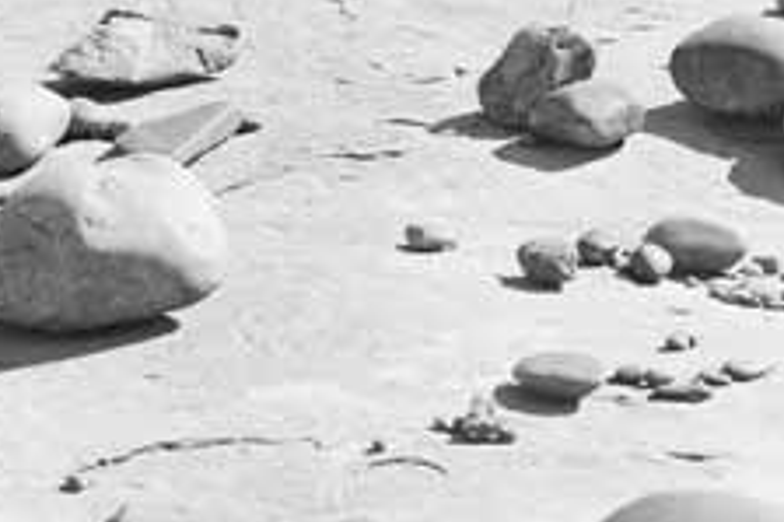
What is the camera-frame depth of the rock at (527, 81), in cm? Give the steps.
Opposite edges: (481, 115), (585, 35)
Real size parallel to the image plane: about 28.4 cm
Apparent size = sqrt((585 - 481)^2 + (115 - 35)^2) = 131 px
Focal length: about 3150 px
Depth = focal length * real size / apparent size = 3150 * 28.4 / 131 = 682.9 cm
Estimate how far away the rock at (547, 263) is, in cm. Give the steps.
Opposite edges: (515, 263), (579, 263)
Real size parallel to the image plane: about 12.0 cm
Apparent size = 579 - 515 = 64 px
Depth = focal length * real size / apparent size = 3150 * 12.0 / 64 = 590.6 cm
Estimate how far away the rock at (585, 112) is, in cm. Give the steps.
Opposite edges: (527, 116), (644, 116)
Real size parallel to the image plane: about 24.7 cm
Apparent size = 644 - 527 = 117 px
Depth = focal length * real size / apparent size = 3150 * 24.7 / 117 = 665.0 cm
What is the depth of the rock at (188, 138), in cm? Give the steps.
Opposite edges: (112, 153), (246, 114)
Real size parallel to the image plane: about 30.2 cm
Apparent size = sqrt((246 - 112)^2 + (153 - 114)^2) = 140 px
Depth = focal length * real size / apparent size = 3150 * 30.2 / 140 = 679.5 cm
